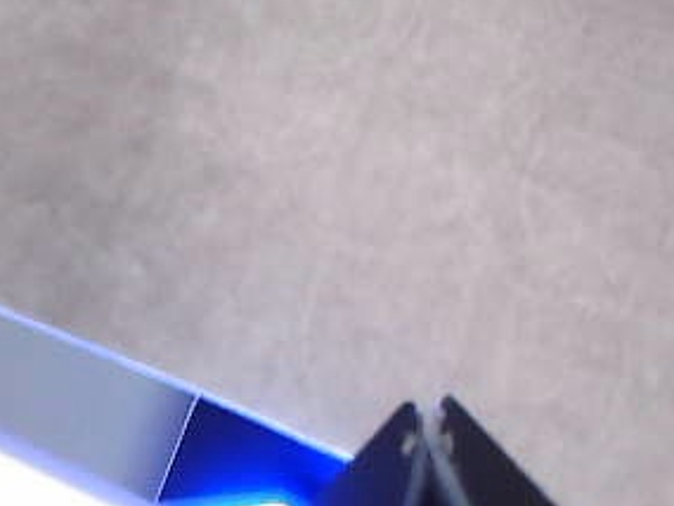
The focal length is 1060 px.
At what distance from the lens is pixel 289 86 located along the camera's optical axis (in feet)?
1.325

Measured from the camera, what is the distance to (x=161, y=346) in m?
0.415

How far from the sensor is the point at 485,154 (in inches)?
14.82

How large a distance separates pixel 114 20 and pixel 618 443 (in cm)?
25.3

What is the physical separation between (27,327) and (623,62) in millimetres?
269

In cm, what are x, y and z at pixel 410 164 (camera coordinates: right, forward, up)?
(2.7, 38.6, 3.2)

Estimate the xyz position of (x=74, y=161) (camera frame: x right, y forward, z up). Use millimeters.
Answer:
(-103, 433, 36)

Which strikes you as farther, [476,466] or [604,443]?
[604,443]

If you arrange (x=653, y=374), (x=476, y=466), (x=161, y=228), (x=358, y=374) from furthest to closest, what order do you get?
1. (x=161, y=228)
2. (x=358, y=374)
3. (x=653, y=374)
4. (x=476, y=466)

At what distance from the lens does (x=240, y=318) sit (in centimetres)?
40.5

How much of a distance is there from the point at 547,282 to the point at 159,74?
0.173m

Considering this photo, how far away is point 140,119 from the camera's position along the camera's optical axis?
1.392ft

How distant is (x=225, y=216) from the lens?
0.410 metres

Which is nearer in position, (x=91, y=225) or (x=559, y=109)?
(x=559, y=109)

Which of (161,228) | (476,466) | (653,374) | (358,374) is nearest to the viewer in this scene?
(476,466)

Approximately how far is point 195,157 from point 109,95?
4.5cm

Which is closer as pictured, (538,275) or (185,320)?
(538,275)

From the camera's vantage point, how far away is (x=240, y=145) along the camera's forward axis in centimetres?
41.0

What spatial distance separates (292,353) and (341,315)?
0.078 ft

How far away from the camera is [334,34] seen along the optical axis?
399 mm

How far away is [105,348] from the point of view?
422 mm

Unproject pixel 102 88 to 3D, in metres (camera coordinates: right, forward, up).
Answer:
(-0.092, 0.431, 0.065)

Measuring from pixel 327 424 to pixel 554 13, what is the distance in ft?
0.555
